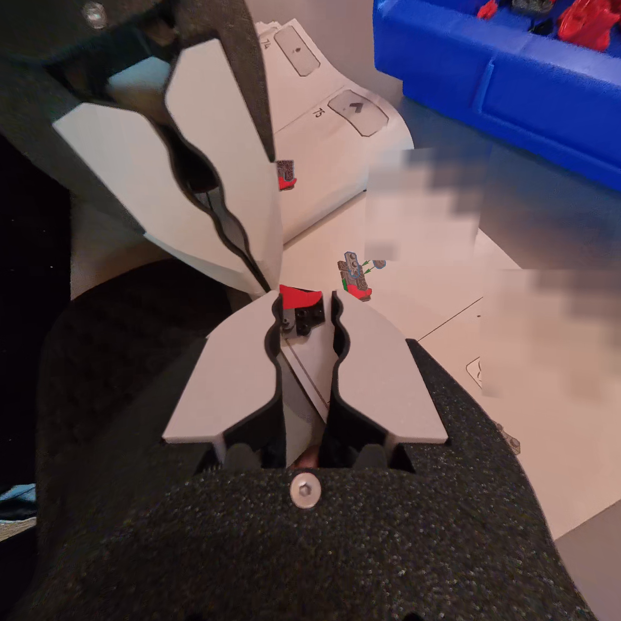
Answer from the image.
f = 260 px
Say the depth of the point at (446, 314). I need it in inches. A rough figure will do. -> Its depth is about 5 inches.
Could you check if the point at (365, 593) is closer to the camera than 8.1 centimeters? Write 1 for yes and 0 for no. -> 1
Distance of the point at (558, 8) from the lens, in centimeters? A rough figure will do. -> It's about 16 centimeters away.
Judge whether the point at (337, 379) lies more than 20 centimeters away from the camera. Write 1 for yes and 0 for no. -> 0
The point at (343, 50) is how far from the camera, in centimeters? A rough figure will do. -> About 19 centimeters.
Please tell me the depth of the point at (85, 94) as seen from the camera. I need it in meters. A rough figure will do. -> 0.09 meters from the camera.
